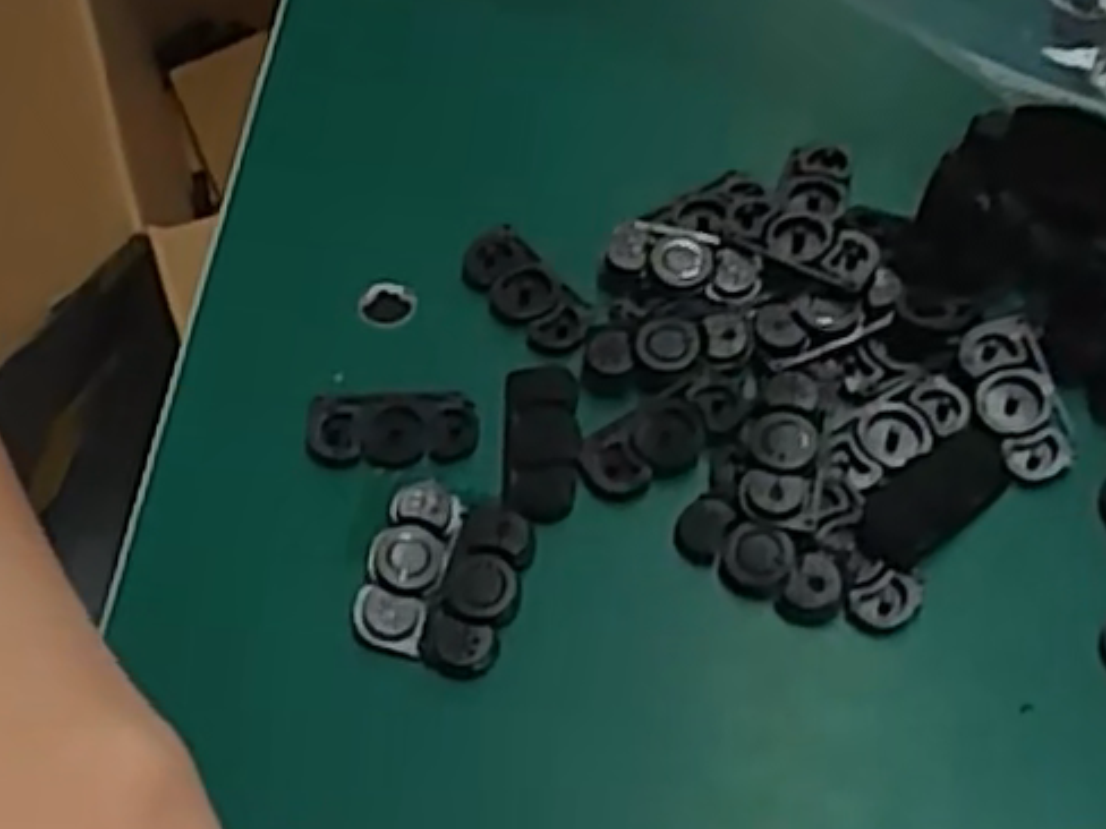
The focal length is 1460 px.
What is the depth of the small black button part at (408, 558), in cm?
23.1
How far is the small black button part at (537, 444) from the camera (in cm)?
24.1
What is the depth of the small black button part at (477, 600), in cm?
22.9
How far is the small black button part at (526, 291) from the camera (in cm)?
25.7
